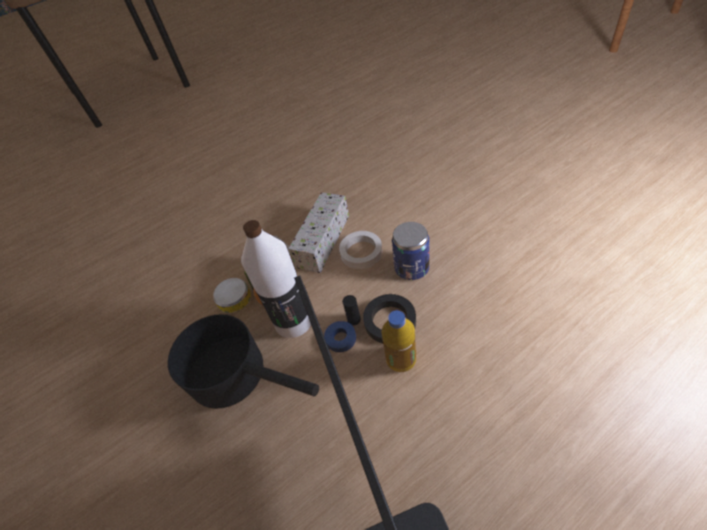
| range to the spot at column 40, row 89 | 2010 mm |
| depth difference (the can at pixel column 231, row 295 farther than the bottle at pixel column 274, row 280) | 211 mm |
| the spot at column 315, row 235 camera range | 1071 mm |
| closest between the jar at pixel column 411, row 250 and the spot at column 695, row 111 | The jar at pixel column 411, row 250 |
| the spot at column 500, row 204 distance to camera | 1157 mm |
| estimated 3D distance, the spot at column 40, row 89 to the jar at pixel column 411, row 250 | 2029 mm |
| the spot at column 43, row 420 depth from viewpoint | 935 mm |
